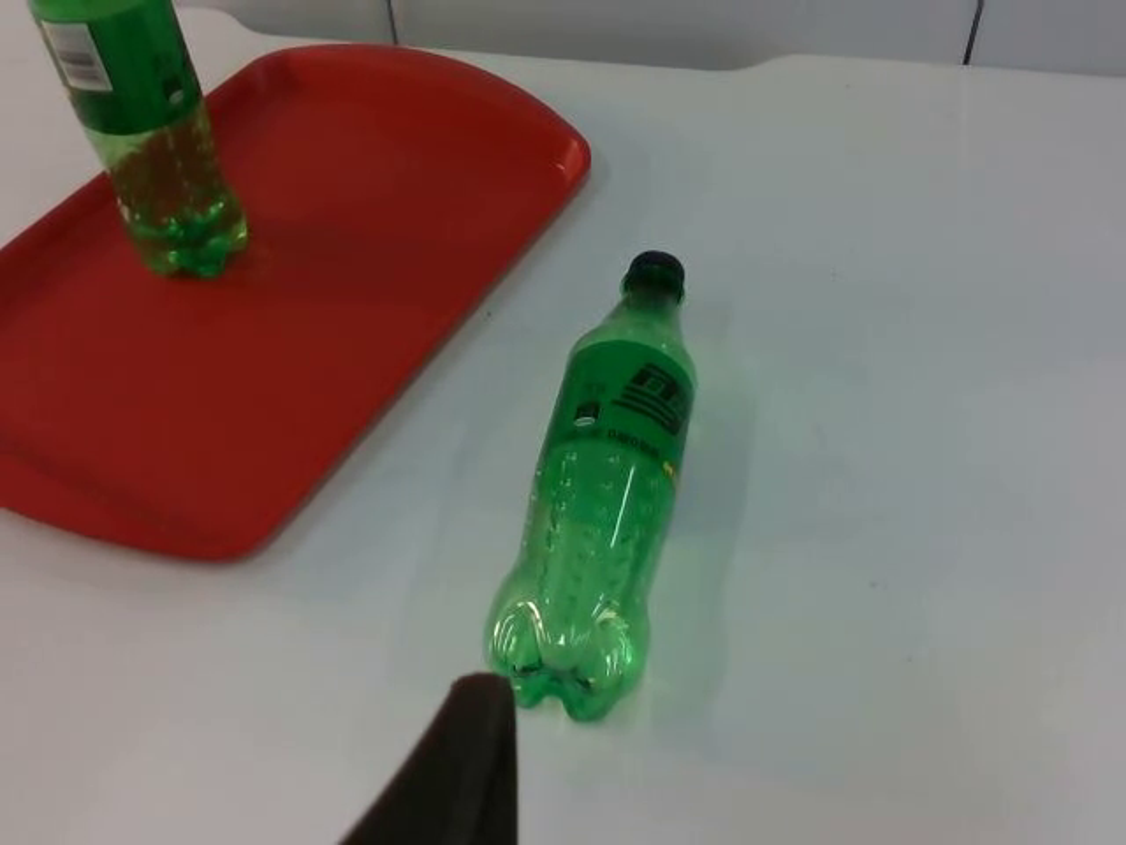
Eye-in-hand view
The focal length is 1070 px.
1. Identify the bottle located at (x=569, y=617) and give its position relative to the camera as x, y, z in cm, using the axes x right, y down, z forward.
(0.3, 6.2, 40.2)
